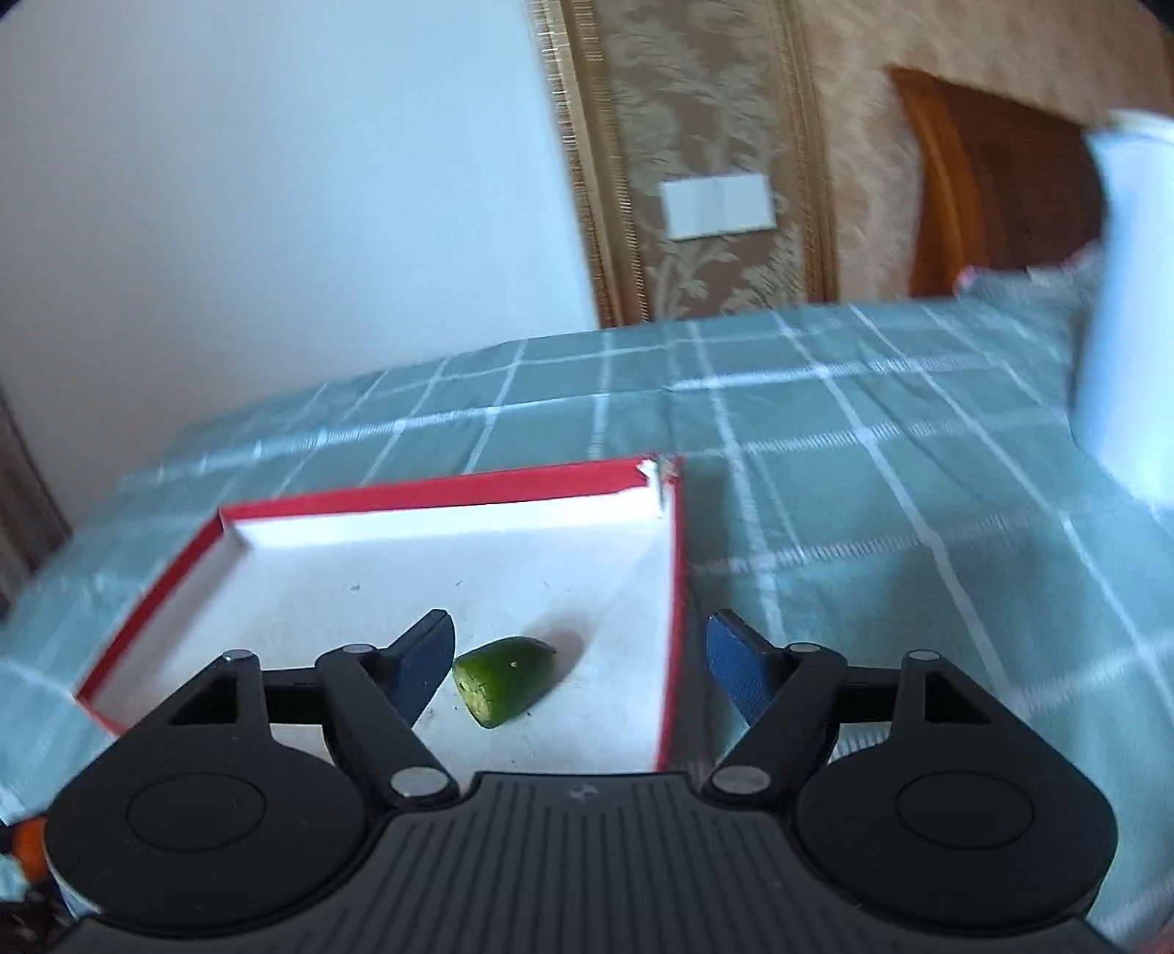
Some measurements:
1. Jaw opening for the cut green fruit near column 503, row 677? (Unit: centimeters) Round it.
around 3 cm
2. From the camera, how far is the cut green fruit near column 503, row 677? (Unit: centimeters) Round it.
around 19 cm
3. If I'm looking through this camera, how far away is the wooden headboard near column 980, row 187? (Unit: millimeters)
around 687 mm
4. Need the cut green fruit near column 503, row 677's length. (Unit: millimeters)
around 41 mm
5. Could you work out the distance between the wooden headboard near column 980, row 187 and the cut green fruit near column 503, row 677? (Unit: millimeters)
around 1096 mm
